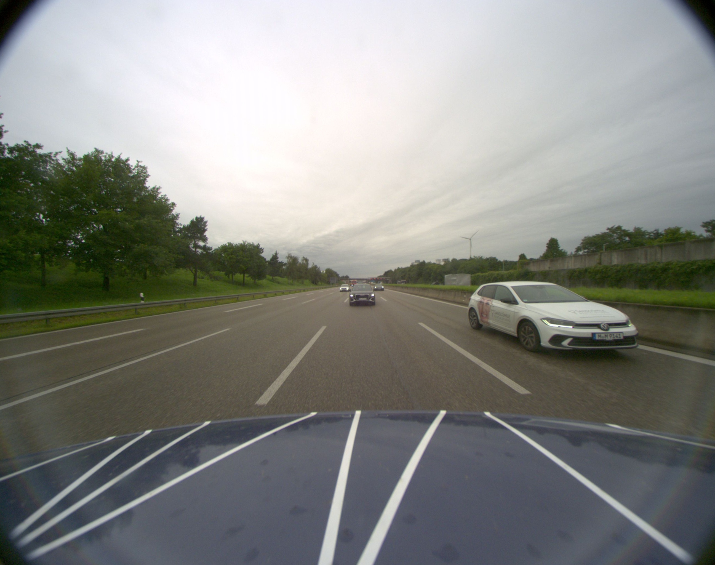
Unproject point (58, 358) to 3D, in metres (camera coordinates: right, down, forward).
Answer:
(-7.63, 1.86, 6.37)

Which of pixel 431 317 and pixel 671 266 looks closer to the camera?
pixel 431 317

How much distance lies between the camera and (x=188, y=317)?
1440 centimetres

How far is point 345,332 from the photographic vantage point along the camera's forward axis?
28.5 feet

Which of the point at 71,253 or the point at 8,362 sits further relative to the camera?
the point at 71,253

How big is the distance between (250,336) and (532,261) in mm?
60351

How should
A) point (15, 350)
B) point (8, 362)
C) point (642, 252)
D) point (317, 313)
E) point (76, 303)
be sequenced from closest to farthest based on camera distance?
point (8, 362) < point (15, 350) < point (317, 313) < point (76, 303) < point (642, 252)

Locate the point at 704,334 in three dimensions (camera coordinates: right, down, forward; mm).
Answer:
(6648, 944, 4833)

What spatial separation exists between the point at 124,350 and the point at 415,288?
1090 inches

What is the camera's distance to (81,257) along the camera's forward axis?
20.5 m

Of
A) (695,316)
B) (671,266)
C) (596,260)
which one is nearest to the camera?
(695,316)

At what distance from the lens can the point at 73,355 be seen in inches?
265

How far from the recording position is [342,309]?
1565 centimetres

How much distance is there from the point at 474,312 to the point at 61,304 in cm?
2770

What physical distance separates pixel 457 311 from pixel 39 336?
618 inches

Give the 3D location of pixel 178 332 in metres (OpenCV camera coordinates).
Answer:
(-6.77, 1.78, 9.44)

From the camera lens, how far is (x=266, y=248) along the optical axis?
206ft

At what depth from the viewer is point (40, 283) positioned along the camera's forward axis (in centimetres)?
2166

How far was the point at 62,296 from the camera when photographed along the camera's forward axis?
20.2 metres

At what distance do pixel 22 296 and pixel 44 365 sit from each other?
20.9 metres

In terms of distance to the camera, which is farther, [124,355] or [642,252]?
[642,252]

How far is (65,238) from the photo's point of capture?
1809cm

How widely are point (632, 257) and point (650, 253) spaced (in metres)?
1.98
